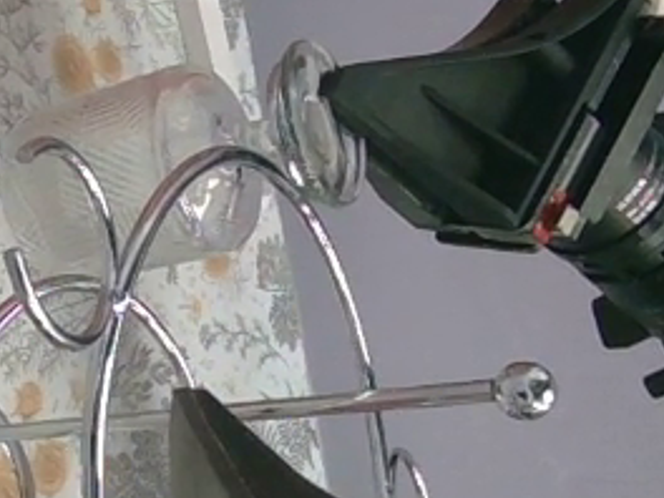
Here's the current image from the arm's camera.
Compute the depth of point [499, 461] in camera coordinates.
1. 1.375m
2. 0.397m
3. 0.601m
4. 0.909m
4. 0.909m
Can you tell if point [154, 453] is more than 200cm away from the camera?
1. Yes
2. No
2. No
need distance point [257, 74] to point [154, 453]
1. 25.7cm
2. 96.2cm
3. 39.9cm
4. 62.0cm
3. 39.9cm
